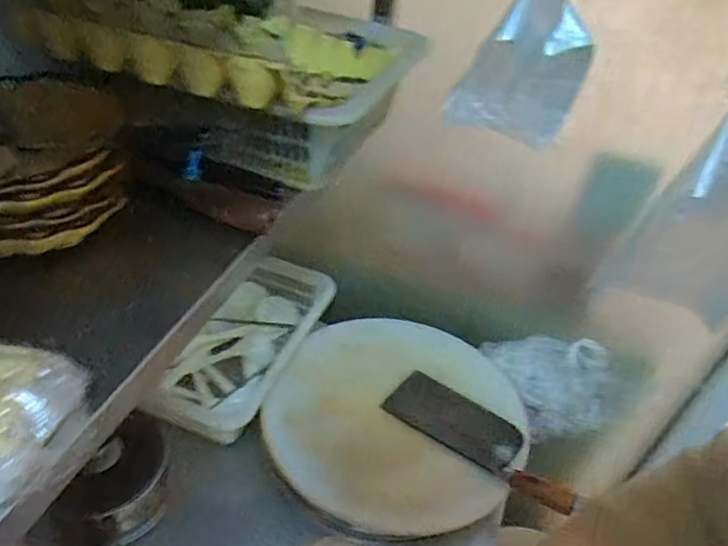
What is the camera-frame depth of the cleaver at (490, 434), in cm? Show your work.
Edge pixels: (394, 389), (577, 501)
Real span across the view ~ 29.4 cm
Span in the image = sqrt((577 - 394)**2 + (501 - 389)**2) = 215 px
Focal length ~ 590 px
Distance from the camera = focal length * real span / span in the image = 590 * 29.4 / 215 = 80.7 cm
